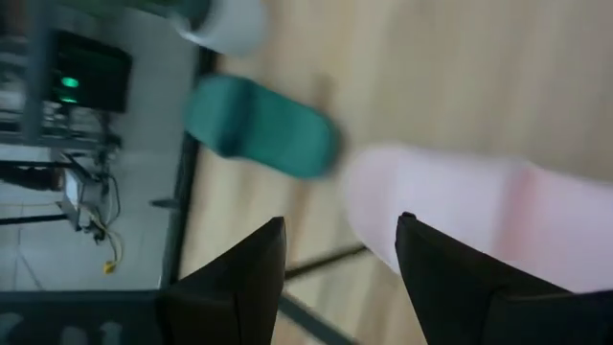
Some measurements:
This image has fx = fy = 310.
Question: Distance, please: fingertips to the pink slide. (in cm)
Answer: 16.5 centimeters

